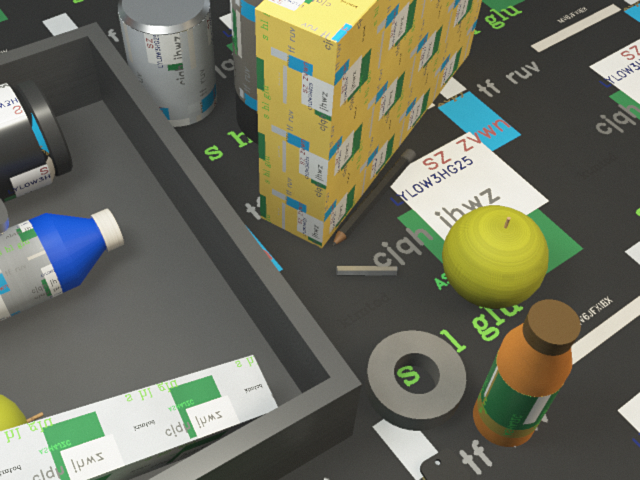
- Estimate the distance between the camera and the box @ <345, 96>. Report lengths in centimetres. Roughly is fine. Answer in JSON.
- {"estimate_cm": 53}
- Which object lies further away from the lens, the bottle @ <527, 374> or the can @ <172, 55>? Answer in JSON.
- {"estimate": "can"}
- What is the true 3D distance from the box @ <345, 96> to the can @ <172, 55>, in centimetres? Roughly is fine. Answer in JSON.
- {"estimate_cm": 19}
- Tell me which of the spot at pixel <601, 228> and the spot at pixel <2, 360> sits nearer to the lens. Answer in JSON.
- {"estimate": "spot at pixel <2, 360>"}
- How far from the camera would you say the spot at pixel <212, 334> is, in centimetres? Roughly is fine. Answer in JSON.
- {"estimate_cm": 59}
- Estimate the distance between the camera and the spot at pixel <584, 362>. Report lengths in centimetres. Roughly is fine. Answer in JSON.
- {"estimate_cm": 59}
